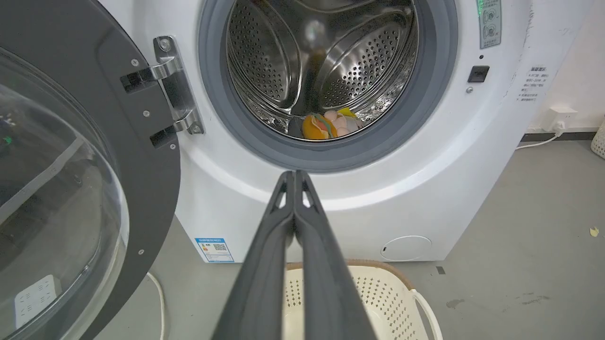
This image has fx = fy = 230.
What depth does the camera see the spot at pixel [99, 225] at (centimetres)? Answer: Around 27 centimetres.
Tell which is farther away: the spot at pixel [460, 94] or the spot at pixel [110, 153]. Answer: The spot at pixel [460, 94], by depth.
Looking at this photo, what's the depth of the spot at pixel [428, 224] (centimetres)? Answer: About 47 centimetres.
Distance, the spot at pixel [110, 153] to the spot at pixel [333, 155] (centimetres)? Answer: Close to 32 centimetres.
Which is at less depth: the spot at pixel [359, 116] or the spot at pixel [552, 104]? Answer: The spot at pixel [359, 116] is closest.
